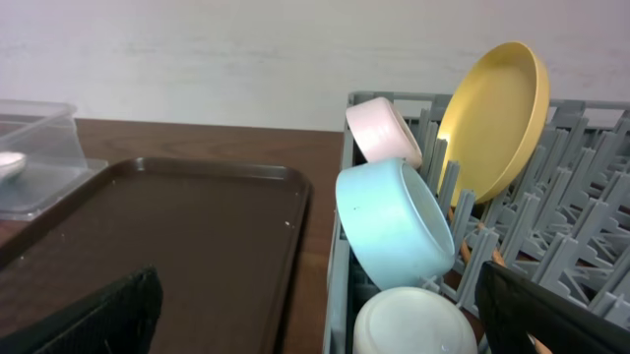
Query: What distance is there between the cup @ 409,324 and pixel 54,219? (in cm)
Result: around 41.5 cm
Query: In terms of depth, which comes first from the camera: pixel 205,35 or the cup @ 409,324?
Result: the cup @ 409,324
Query: Looking at this photo, what's the depth of pixel 299,148? (in cm)
Result: around 55.2 cm
Query: Give me the range from the camera to the rack @ 338,310. (in cm)
Result: around 16.7 cm
Query: Which is farther out, pixel 54,219 or pixel 520,136?
Result: pixel 54,219
Query: Distance of pixel 452,137 from the lens? (in cm)
Result: around 42.6 cm
Query: What distance separates pixel 263,177 from the camera? (in cm)
Result: around 46.5 cm
